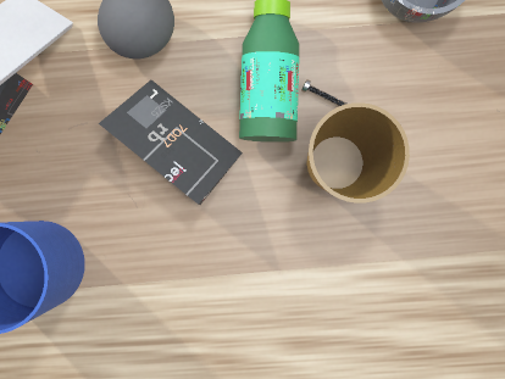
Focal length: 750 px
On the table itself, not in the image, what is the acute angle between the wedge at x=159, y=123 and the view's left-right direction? Around 39°.
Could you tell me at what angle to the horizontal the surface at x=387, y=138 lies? Around 84°.
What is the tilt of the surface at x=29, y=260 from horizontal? Around 0°.
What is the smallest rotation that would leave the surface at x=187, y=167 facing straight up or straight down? Around 43°.
